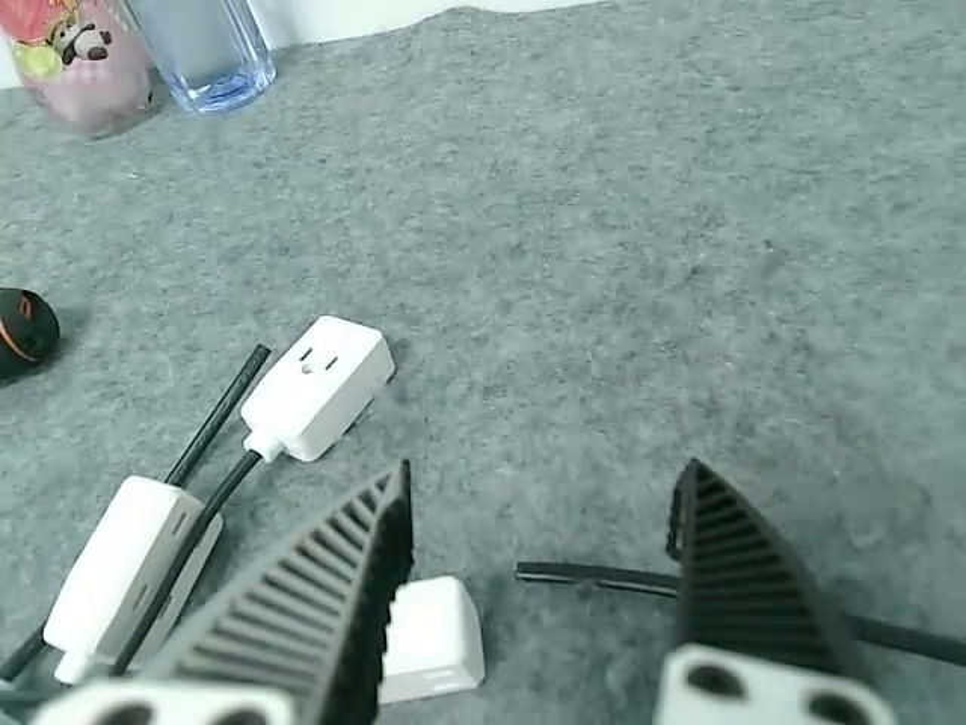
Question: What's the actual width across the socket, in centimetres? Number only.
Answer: 3.3

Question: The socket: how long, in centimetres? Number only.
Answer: 5.5

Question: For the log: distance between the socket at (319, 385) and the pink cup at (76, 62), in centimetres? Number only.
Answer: 26.0

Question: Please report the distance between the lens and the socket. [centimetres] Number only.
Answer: 22.0

